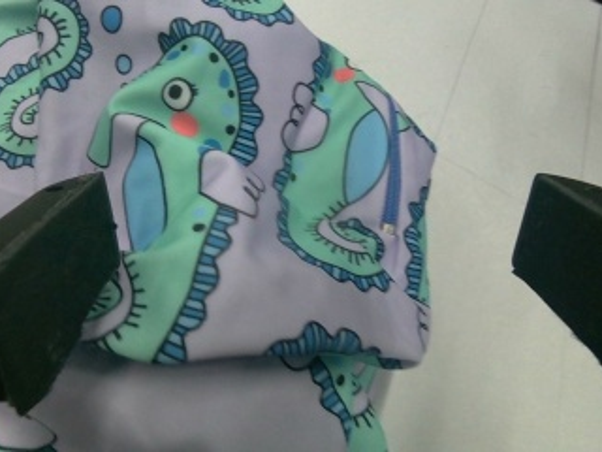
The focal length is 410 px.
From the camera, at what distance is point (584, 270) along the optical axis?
77 mm

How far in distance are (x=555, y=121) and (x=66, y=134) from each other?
0.935ft

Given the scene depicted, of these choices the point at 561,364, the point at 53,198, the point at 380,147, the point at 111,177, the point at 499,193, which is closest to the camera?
the point at 53,198

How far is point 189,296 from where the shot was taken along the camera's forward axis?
8.9cm

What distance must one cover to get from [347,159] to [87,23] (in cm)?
9.6

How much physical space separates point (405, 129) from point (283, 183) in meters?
0.056

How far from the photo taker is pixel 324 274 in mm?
109

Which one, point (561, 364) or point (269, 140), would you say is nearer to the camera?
point (269, 140)

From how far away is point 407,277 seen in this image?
0.136 m

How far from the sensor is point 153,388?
89 mm

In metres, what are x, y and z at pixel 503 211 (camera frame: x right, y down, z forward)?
(0.108, -0.008, 0.221)

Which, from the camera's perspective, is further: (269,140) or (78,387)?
(269,140)

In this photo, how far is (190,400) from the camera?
89 mm

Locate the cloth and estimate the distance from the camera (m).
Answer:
(268,215), 0.112 m

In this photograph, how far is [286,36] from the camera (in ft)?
0.434

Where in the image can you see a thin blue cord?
(394, 170)

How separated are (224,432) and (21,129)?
0.123 metres

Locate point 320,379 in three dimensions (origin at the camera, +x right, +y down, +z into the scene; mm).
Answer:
(5, 39, 104)

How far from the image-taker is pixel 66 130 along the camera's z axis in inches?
5.12
